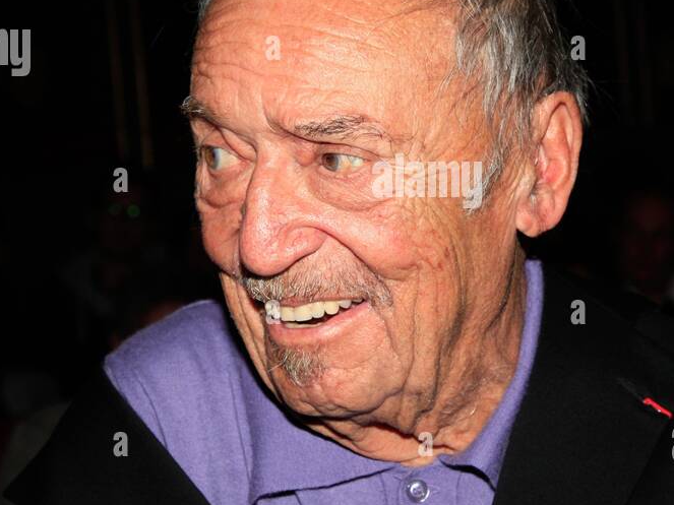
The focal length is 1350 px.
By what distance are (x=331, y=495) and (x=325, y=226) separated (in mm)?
352

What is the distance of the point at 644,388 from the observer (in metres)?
1.49

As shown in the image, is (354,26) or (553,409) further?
(553,409)

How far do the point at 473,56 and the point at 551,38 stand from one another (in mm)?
184

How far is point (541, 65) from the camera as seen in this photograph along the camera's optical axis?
1.43 meters

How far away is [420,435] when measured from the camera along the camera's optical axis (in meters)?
1.44

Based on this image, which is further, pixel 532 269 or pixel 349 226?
pixel 532 269

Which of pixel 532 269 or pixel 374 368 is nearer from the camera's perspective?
pixel 374 368

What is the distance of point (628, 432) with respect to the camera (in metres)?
1.45

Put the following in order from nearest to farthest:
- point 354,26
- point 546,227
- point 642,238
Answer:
point 354,26, point 546,227, point 642,238

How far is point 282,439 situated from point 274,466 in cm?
3

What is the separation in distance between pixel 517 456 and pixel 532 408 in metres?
0.06

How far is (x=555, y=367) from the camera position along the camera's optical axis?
150 cm

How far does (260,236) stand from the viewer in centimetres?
123

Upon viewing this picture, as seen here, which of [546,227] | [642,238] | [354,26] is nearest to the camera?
[354,26]

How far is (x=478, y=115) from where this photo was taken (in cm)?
133

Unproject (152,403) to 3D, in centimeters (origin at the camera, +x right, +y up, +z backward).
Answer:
(-19, -16, -145)

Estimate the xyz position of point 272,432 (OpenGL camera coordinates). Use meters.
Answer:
(-0.07, -0.19, -1.44)

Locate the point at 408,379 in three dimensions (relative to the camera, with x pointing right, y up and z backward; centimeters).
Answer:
(7, -13, -133)

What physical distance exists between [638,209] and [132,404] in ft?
14.0

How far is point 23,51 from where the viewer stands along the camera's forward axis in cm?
756

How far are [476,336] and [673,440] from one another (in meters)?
0.25

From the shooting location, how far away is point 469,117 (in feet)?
4.32
